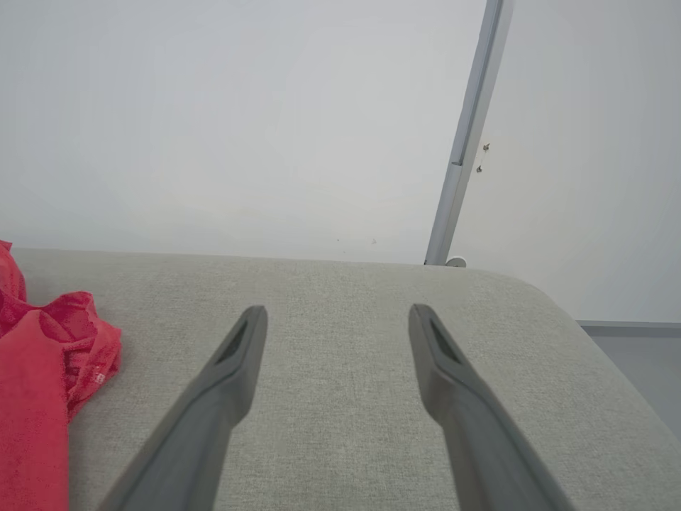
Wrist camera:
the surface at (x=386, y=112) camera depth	537 mm
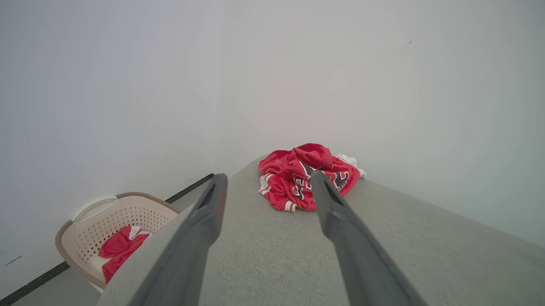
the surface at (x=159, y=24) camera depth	582 mm
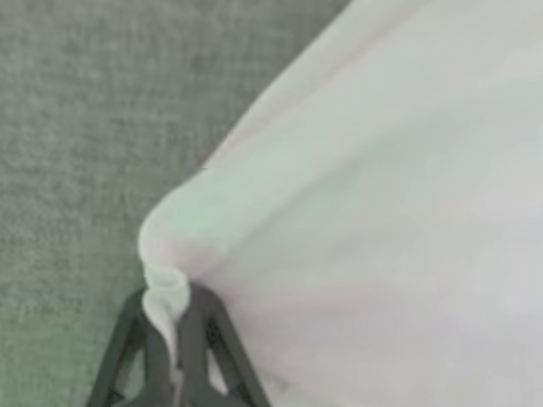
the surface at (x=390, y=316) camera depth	98 mm
